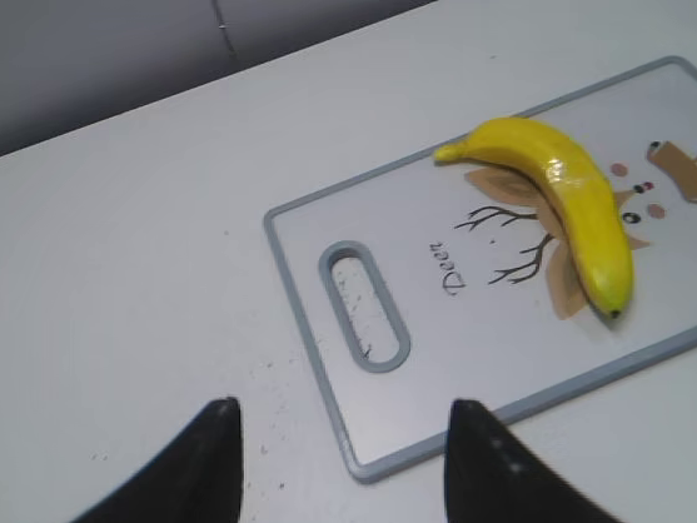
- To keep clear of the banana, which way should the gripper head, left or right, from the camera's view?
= left
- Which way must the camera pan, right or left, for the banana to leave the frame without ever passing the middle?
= left
